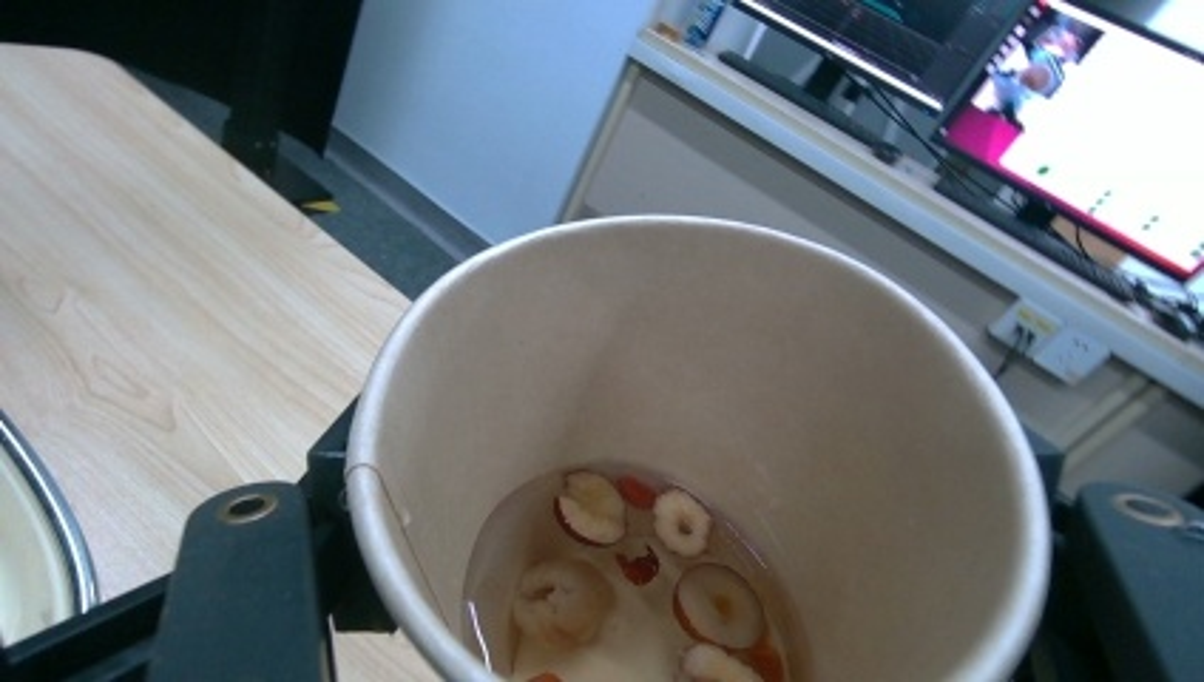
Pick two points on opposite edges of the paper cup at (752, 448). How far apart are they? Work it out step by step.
Real span ≈ 7.6 cm
Edge pixels: (347, 448), (1029, 448)
Span in the image = 1029 - 347 = 682 px
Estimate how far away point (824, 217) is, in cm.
127.8
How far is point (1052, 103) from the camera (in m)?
1.36
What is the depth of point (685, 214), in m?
1.43
